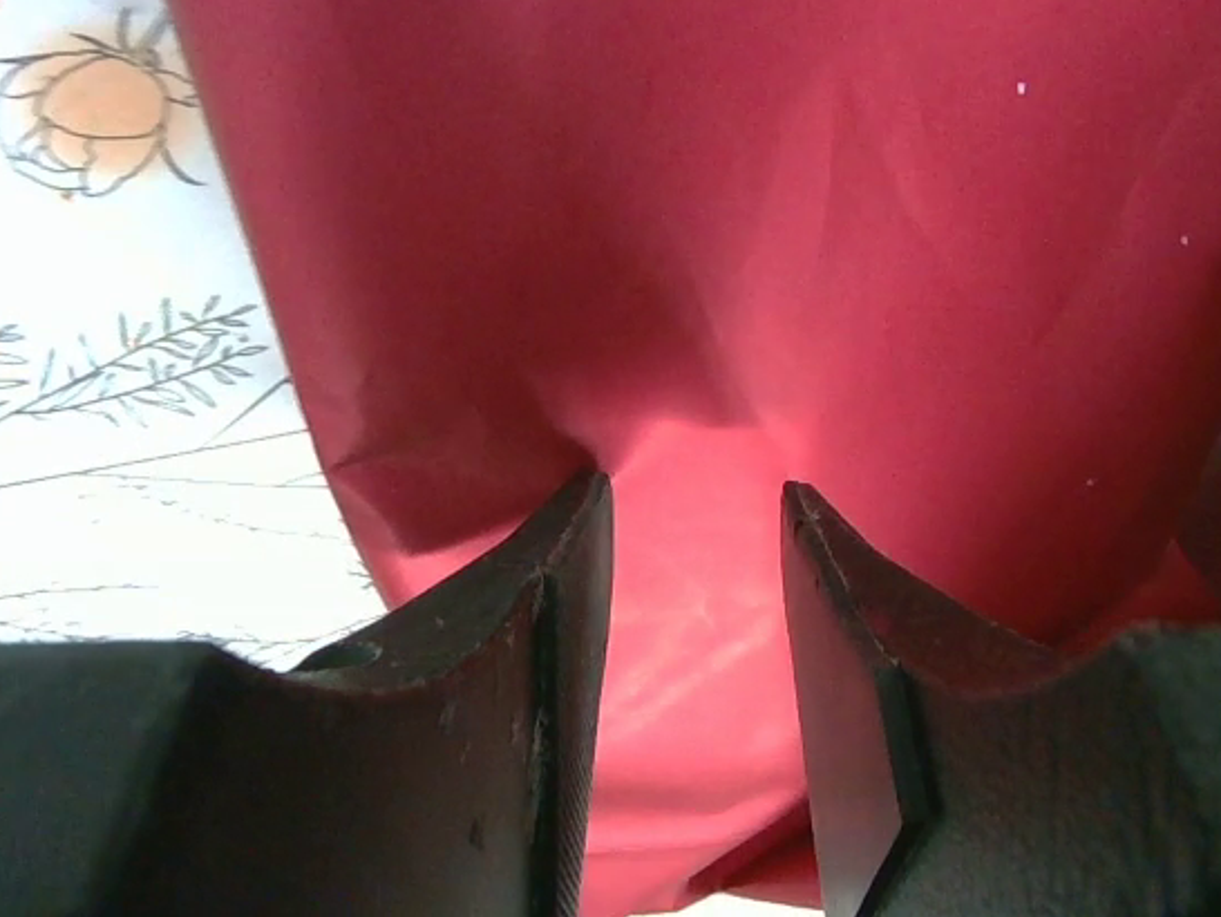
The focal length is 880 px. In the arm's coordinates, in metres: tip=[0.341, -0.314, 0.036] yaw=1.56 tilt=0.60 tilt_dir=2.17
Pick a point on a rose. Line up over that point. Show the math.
Rose: at (81, 115)
Spot straight below the gripper: (665, 461)
Gap right in the image ≈ -0.071 m
Gap up in the image ≈ 0.068 m
Image right, in the arm's axes = (cos(yaw), sin(yaw)) = (cos(1.56), sin(1.56)) = (0.011, 1.000)
Image up, in the arm's axes = (-sin(yaw), cos(yaw)) = (-1.000, 0.011)
Move = gap right · image right + gap up · image up = -0.071 · (0.011, 1.000) + 0.068 · (-1.000, 0.011) = (-0.069, -0.070) m
New position = tip + move = (0.341, -0.314) + (-0.069, -0.070) = (0.272, -0.384) m
Distance to move = √((-0.069)² + (-0.070)²) = 0.098 m
Lined up before the move (within 0.02 m)? 0.098 ≥ 0.02, so no
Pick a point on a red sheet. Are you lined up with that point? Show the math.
Red sheet: at (906, 180)
Spot straight below the gripper: (665, 461)
Gap right in the image ≈ 0.048 m
Gap up in the image ≈ 0.045 m
Image right, in the arm's axes = (cos(yaw), sin(yaw)) = (cos(1.56), sin(1.56)) = (0.011, 1.000)
Image up, in the arm's axes = (-sin(yaw), cos(yaw)) = (-1.000, 0.011)
Move = gap right · image right + gap up · image up = 0.048 · (0.011, 1.000) + 0.045 · (-1.000, 0.011) = (-0.044, 0.048) m
New position = tip + move = (0.341, -0.314) + (-0.044, 0.048) = (0.297, -0.266) m
Distance to move = √((-0.044)² + 0.048²) = 0.065 m
Lined up (within 0.02 m)? 0.065 ≥ 0.02, so no
